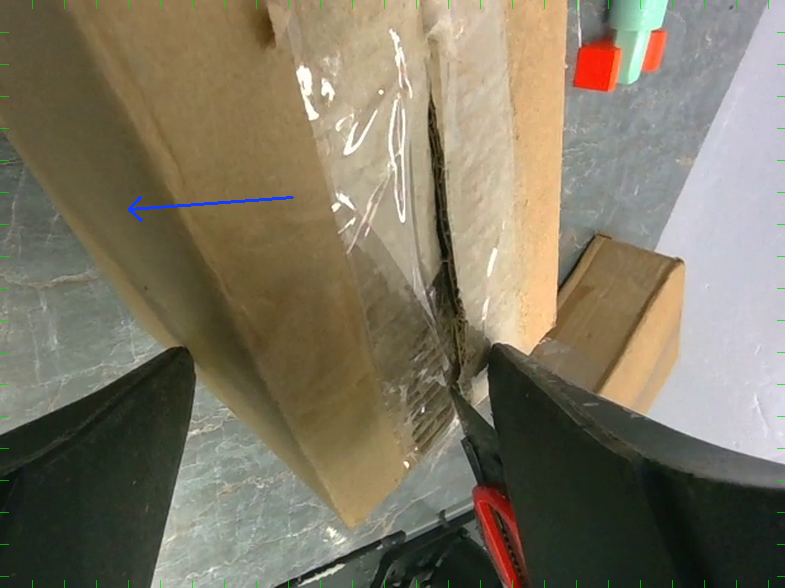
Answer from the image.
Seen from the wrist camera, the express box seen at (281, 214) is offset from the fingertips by 9 millimetres to the left.
